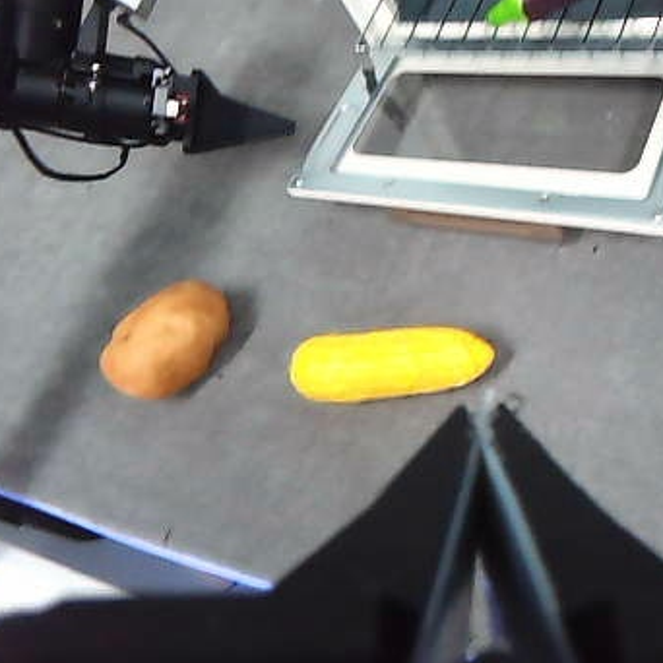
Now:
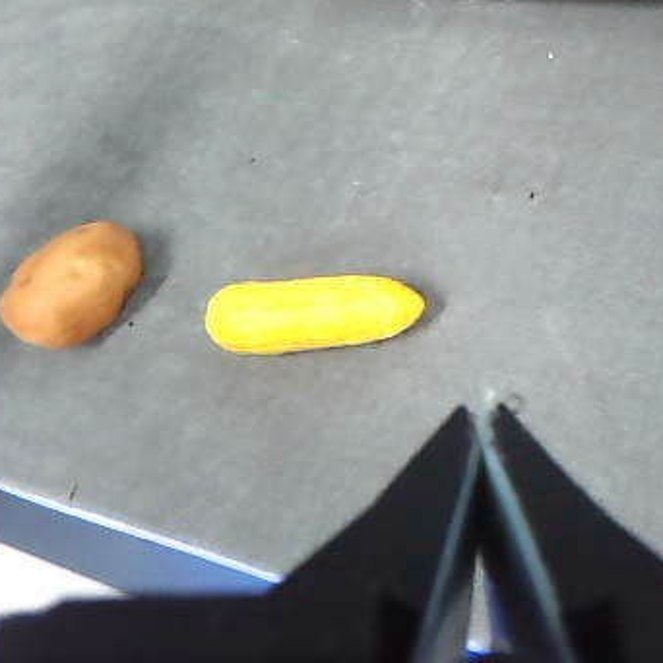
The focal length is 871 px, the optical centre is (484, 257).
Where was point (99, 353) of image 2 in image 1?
[191, 404]
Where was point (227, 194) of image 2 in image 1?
[308, 253]
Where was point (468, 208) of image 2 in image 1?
[534, 262]
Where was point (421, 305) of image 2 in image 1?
[491, 354]
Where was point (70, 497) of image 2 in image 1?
[165, 539]
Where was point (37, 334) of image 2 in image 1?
[135, 386]
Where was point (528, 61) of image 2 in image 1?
[589, 122]
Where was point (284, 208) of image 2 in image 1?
[360, 265]
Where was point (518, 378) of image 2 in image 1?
[586, 423]
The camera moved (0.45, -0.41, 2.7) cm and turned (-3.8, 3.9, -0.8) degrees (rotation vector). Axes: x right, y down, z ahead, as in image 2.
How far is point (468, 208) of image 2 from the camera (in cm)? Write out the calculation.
Match in image 1: (534, 262)
Lens distortion: small
Corrected for the turn = (534, 262) rotated by (3.8, -3.9, 0.8) degrees = (475, 204)
Parallax in x = 475 − 468 = 7 px, too small to triangulate
Depth by eye ≈ 55.5 cm
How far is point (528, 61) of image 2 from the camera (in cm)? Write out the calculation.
Match in image 1: (589, 122)
Lens distortion: small
Corrected for the turn = (589, 122) rotated by (3.8, -3.9, 0.8) degrees = (532, 64)
Parallax in x = 532 − 528 = 4 px, too small to triangulate
Depth by eye ≈ 60.3 cm
